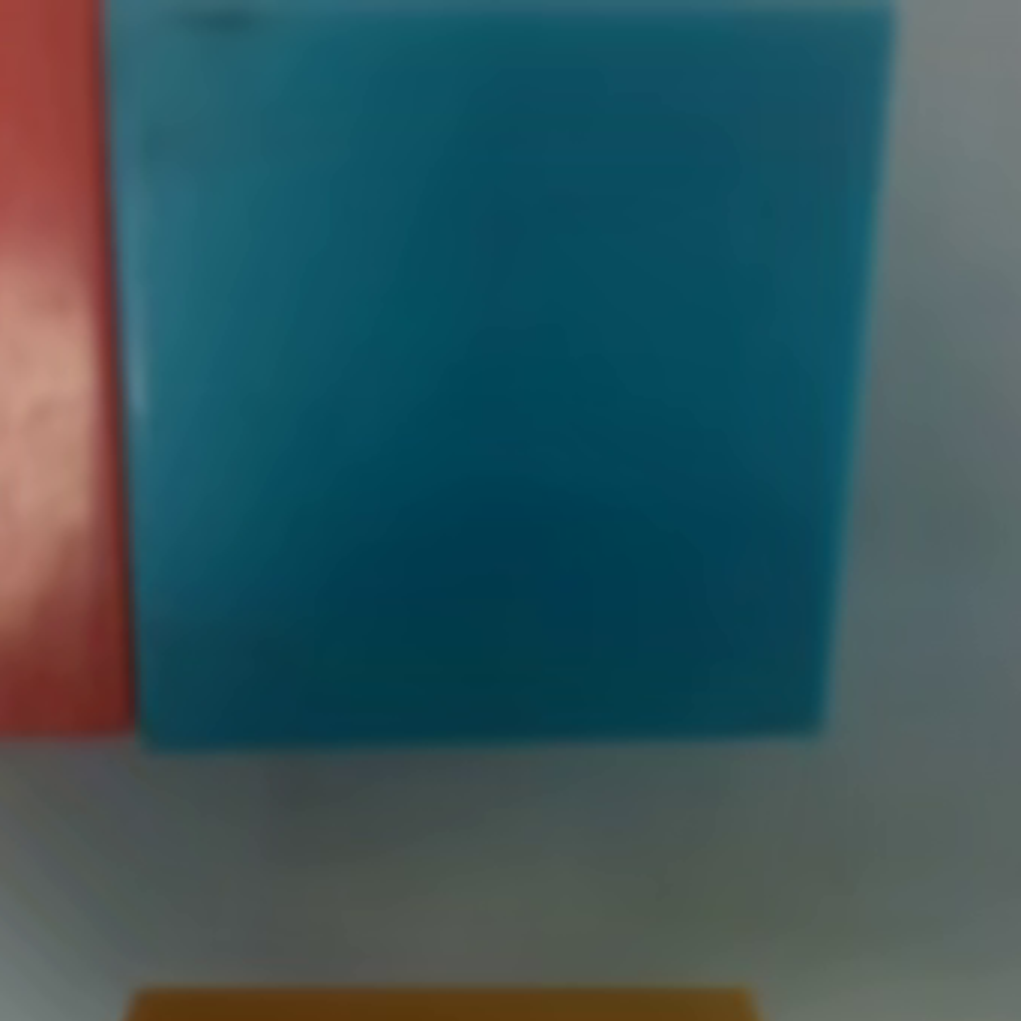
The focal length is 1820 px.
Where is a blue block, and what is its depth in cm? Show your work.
Location: (492, 285)
Opposite edges: (127, 374), (857, 374)
Size in pixels = 857 - 127 = 730 px
Actual size ~ 3.9 cm
Distance from the camera = focal length * actual size / size in pixels = 1820 * 3.9 / 730 = 9.7 cm
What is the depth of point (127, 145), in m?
0.092
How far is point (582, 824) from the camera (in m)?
0.162
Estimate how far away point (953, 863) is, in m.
0.163
